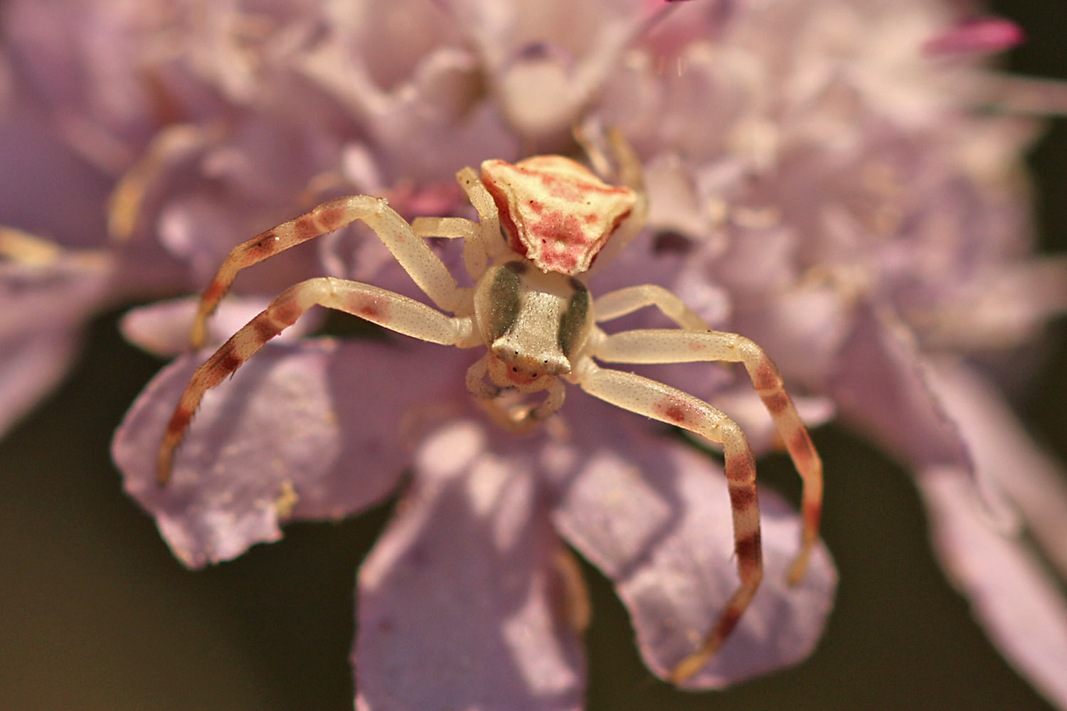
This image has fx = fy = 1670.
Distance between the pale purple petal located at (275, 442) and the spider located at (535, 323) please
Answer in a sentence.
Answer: The actual distance between the pale purple petal located at (275, 442) and the spider located at (535, 323) is close to 6 millimetres.
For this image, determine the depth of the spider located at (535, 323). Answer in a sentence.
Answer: Seen from the camera, the spider located at (535, 323) lies at a depth of 33 millimetres.
